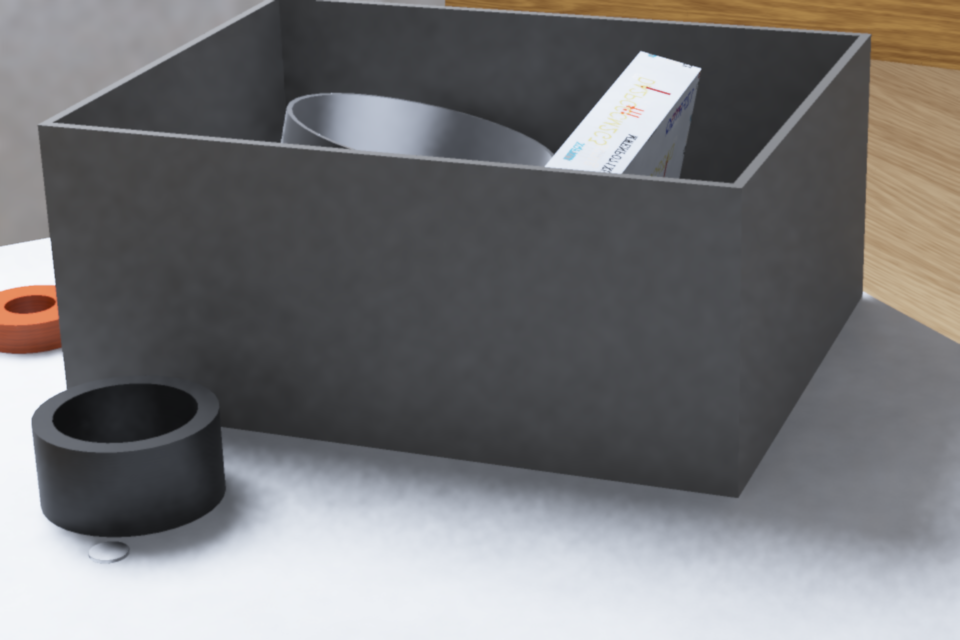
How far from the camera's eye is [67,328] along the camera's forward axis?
1.311m

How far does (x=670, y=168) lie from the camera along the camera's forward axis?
1.355m

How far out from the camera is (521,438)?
4.028 ft

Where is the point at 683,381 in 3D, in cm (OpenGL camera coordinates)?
(10.5, -3.2, -118.0)

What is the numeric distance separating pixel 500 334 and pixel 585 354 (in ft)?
0.156

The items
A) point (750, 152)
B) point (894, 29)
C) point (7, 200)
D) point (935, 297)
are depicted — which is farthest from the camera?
point (894, 29)

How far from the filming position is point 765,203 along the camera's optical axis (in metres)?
1.180

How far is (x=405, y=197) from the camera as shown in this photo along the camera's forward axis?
1.200 m

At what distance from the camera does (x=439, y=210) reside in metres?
1.195

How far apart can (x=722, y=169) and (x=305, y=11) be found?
29.7 centimetres

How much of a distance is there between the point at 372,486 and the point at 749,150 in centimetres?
36.9

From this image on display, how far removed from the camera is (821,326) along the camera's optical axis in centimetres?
134.3

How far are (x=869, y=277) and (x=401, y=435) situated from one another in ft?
7.720

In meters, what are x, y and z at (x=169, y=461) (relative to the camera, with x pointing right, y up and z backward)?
(-0.158, -0.072, -1.167)

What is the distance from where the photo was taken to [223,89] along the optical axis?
145.9cm

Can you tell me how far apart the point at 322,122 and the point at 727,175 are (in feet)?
0.850

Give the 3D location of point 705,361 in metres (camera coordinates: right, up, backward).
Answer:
(0.115, -0.021, -1.171)

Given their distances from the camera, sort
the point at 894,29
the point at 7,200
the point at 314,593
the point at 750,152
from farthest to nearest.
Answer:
the point at 894,29 → the point at 7,200 → the point at 750,152 → the point at 314,593

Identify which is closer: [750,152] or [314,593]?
[314,593]

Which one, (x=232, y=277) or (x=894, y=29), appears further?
(x=894, y=29)

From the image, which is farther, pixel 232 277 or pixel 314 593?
pixel 232 277

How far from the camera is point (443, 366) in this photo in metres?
1.229

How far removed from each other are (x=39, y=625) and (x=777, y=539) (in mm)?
365
